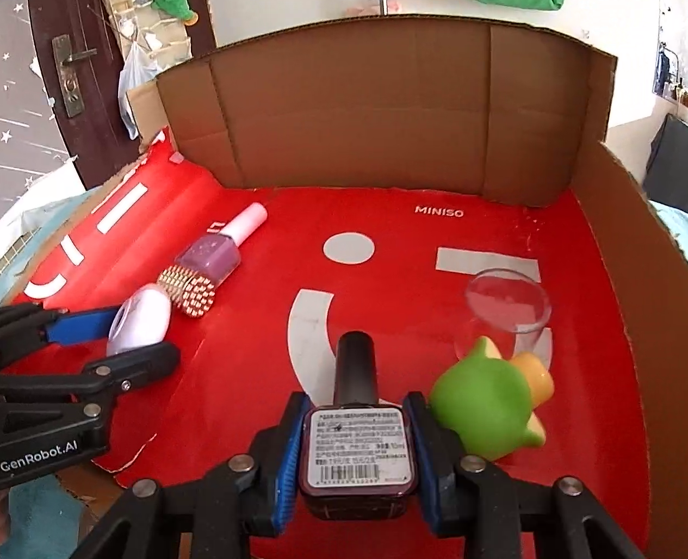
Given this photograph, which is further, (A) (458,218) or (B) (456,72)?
(A) (458,218)

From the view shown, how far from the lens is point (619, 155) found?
130mm

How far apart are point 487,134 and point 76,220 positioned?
31.1cm

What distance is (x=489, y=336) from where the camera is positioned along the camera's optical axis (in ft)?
0.393

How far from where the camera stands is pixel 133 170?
9.50 inches

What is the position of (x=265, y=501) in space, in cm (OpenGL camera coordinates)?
(-1.9, -5.1, -6.4)

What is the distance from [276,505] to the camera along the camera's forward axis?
63 millimetres

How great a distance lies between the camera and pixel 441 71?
0.183m

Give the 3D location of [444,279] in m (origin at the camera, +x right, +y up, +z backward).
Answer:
(0.058, 0.000, -0.187)

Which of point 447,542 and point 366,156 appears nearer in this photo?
point 447,542

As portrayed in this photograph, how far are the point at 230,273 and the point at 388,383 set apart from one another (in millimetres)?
123

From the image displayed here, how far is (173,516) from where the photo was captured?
57 millimetres

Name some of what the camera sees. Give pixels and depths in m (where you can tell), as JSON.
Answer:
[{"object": "clear cup", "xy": [509, 310]}, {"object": "dark nail polish bottle", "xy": [357, 445], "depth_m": 0.089}, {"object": "gadget", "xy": [139, 323], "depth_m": 0.147}, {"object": "green toy", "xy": [485, 410], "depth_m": 0.094}]

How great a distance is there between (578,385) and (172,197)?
0.324 m

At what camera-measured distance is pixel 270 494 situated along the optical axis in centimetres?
6.5

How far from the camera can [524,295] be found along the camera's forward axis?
128mm

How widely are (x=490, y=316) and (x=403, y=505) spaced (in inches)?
3.07

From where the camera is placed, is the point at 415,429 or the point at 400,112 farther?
the point at 400,112
